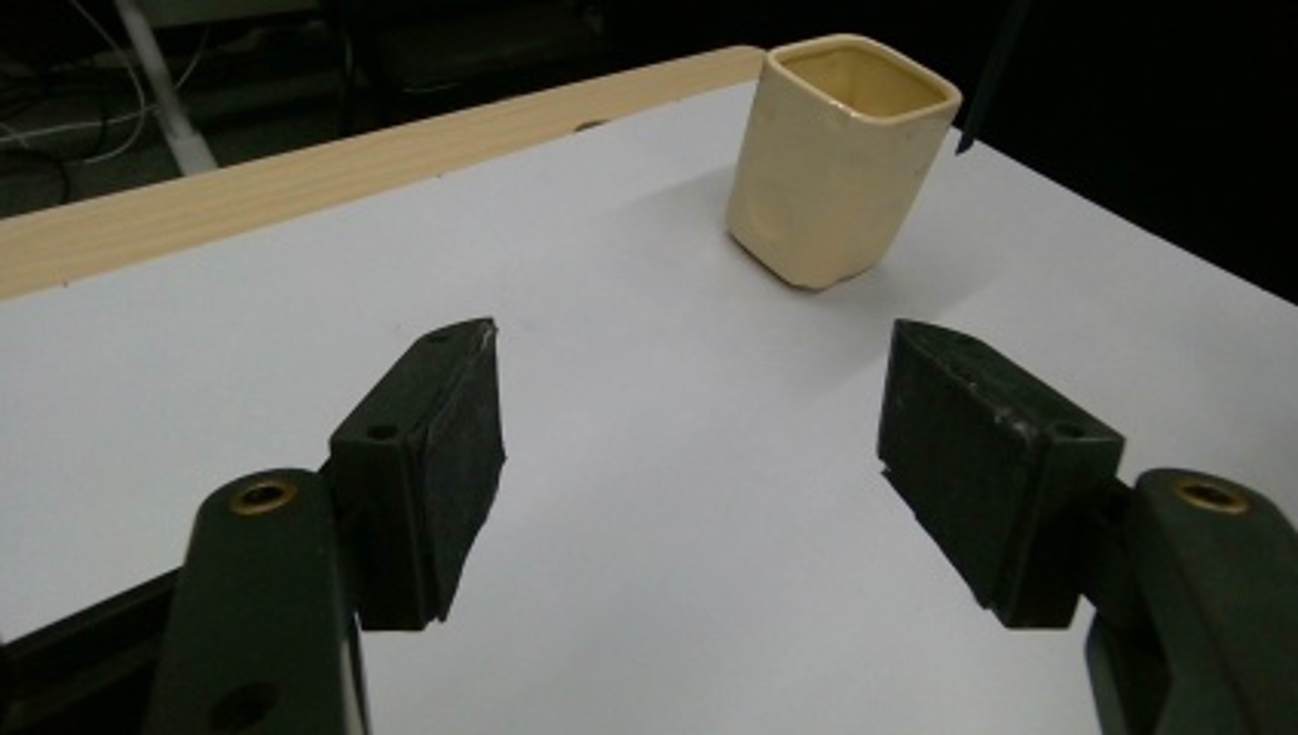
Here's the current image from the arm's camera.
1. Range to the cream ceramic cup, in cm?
The depth is 36.6 centimeters.
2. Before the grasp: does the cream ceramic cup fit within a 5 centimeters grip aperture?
No.
